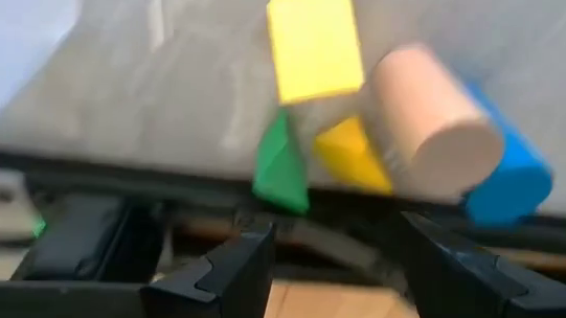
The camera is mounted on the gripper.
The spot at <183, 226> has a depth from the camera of 0.183 m.
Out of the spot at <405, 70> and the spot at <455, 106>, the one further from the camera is the spot at <405, 70>.
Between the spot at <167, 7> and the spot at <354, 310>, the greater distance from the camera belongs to the spot at <354, 310>.
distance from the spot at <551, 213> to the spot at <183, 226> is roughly 0.242 m
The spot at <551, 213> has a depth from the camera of 0.223 m.
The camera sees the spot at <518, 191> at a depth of 0.119 m.
